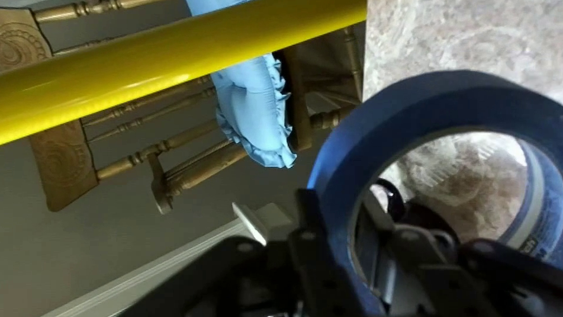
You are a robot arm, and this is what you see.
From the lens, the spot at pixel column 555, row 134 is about 14.5 cm away.
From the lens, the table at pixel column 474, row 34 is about 27.7 cm away.
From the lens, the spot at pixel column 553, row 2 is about 23.3 cm away.
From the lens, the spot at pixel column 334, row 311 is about 8.9 cm away.
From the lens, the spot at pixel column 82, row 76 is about 45.4 cm away.
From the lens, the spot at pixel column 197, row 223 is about 122.7 cm away.
